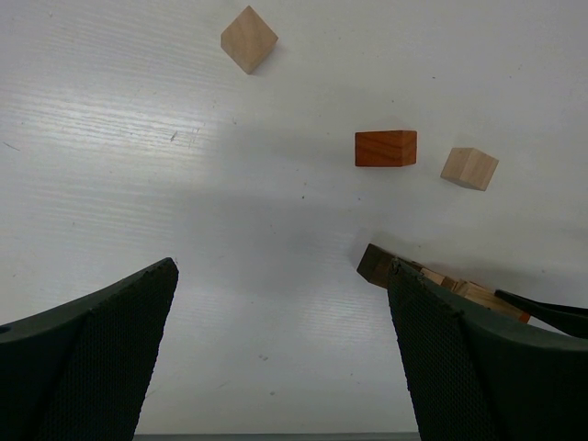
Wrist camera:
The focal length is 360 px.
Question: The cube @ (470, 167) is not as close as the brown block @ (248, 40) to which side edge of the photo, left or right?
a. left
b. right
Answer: a.

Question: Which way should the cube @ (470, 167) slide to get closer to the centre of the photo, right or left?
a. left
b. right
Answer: a.

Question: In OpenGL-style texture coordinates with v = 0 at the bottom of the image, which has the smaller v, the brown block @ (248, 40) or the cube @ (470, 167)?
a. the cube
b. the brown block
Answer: a.

